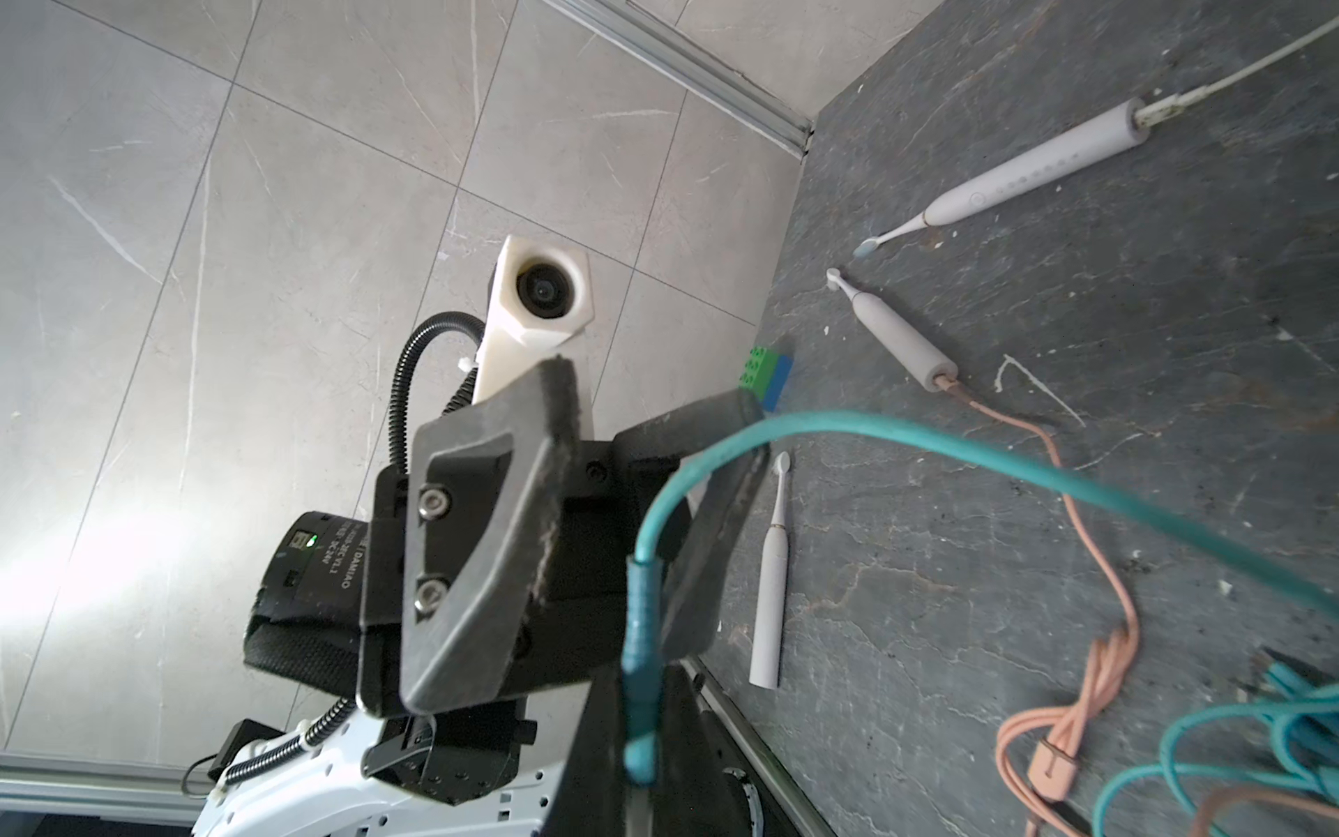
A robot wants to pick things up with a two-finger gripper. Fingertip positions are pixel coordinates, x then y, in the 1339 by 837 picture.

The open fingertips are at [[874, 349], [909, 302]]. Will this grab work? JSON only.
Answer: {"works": true}

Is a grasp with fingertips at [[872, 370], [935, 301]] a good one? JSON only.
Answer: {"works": true}

